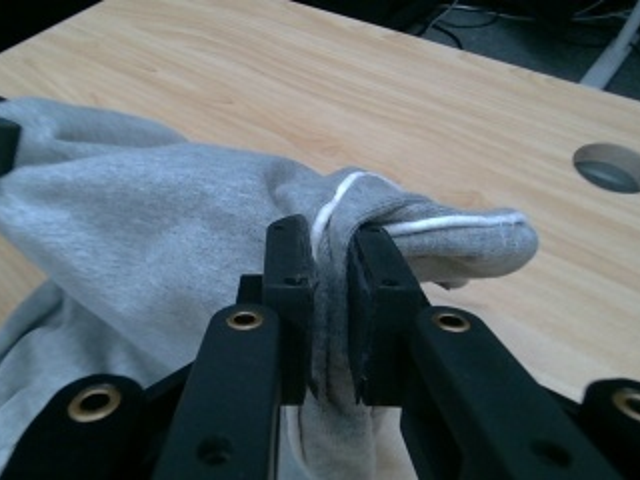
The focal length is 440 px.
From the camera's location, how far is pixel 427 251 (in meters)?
0.100

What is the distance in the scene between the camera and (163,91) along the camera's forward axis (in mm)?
382

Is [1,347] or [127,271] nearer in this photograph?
[127,271]

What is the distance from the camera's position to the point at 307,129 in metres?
0.343

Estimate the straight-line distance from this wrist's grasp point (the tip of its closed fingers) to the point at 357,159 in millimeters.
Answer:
219

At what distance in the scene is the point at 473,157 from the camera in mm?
319

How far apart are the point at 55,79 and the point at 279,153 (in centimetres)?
25.6

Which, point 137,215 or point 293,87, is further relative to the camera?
point 293,87

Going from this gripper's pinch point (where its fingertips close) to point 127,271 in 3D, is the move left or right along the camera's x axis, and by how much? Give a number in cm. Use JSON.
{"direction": "left", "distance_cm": 5.5}

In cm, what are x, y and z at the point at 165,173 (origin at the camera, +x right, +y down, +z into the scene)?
(-4.4, -1.9, 11.9)

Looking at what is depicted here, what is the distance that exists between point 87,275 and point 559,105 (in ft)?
1.189

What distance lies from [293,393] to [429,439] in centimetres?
2.4

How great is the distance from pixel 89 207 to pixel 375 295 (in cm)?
9.4

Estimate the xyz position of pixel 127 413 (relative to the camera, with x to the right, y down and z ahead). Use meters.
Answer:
(-0.025, 0.023, 0.055)

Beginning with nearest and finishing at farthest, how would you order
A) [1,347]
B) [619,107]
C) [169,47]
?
[1,347], [619,107], [169,47]

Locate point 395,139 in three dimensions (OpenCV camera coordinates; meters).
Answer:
(0.056, -0.076, 0.334)

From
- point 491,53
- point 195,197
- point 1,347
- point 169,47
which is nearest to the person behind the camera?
point 195,197

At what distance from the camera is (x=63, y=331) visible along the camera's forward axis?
0.737 feet

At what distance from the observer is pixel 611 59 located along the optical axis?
4.700 feet

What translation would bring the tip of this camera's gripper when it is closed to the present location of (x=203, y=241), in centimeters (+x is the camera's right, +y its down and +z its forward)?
(-2.9, -0.6, -0.7)

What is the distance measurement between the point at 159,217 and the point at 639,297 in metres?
0.257

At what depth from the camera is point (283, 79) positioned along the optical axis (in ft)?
1.268

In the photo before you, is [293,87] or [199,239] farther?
[293,87]

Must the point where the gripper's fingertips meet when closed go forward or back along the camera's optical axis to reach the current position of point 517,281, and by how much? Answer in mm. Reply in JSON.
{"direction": "forward", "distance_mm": 143}

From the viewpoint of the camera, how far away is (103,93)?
0.384m

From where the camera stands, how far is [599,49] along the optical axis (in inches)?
61.22

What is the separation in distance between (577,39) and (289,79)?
163.7 centimetres
